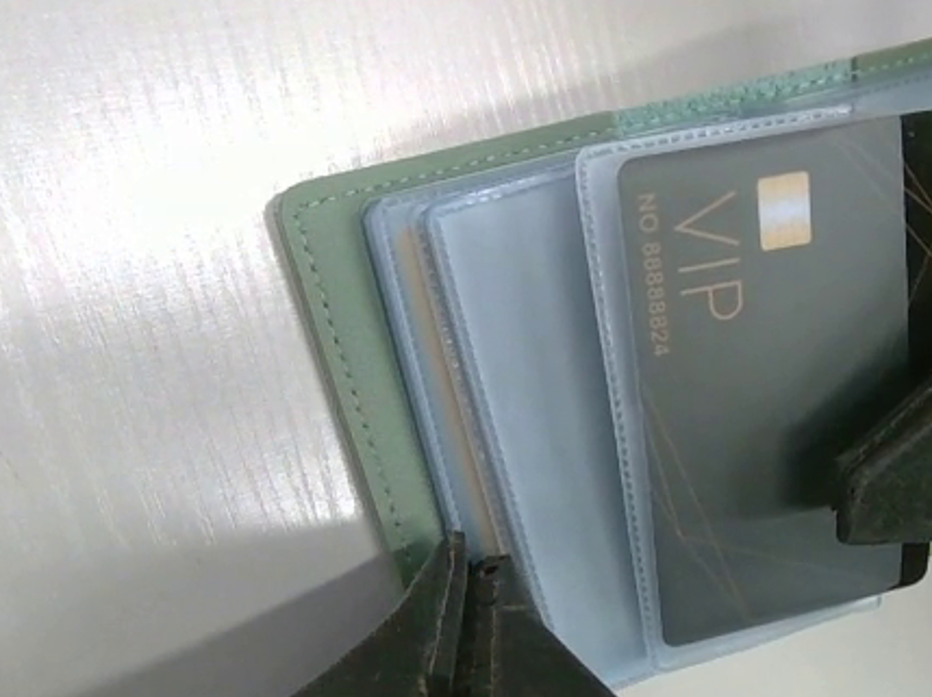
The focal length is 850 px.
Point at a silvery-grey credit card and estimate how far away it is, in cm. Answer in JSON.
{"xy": [778, 250], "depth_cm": 13.2}
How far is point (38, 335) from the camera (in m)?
0.12
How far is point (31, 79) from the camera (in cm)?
11.3
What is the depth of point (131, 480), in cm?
12.3
